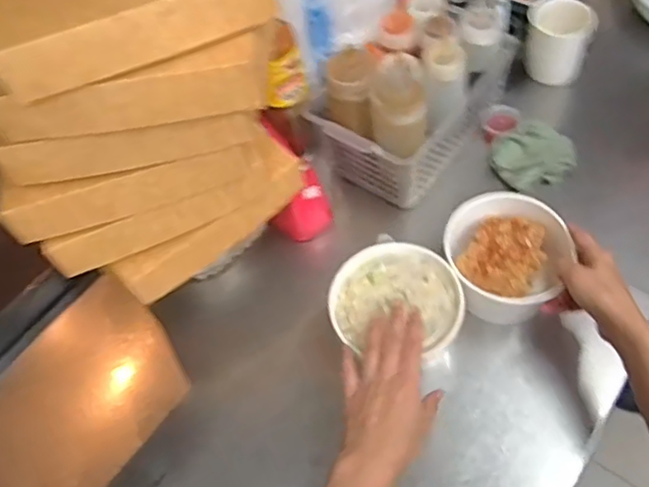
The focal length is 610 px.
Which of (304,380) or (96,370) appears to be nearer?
(304,380)

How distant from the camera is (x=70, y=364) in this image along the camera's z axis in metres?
0.72

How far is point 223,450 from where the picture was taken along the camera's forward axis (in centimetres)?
63.2

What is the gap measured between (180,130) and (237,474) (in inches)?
13.47

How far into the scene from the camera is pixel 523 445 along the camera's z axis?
60.1 centimetres

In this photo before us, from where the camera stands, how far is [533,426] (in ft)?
2.00

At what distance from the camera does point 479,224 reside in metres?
0.68

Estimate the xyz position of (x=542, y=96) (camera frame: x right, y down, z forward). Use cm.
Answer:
(32.4, -21.5, 87.2)

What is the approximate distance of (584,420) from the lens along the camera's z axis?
62.0 centimetres

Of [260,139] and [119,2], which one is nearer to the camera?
[119,2]

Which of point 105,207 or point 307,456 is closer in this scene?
point 105,207

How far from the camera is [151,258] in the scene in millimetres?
594

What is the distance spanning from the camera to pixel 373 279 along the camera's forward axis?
63.3cm

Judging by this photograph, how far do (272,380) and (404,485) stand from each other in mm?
173

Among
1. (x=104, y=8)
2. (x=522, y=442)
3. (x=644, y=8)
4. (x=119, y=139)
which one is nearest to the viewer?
(x=104, y=8)

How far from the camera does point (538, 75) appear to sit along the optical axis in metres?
0.87

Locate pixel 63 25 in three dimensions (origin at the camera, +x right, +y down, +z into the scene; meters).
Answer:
(-0.177, -0.151, 0.446)

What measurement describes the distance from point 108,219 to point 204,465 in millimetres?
262

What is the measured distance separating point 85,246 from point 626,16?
888mm

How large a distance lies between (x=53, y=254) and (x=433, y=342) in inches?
14.08

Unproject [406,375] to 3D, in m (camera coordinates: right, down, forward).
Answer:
(0.075, 0.116, 0.526)

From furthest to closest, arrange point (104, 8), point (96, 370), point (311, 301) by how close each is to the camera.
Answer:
1. point (311, 301)
2. point (96, 370)
3. point (104, 8)

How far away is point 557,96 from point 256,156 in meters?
0.50
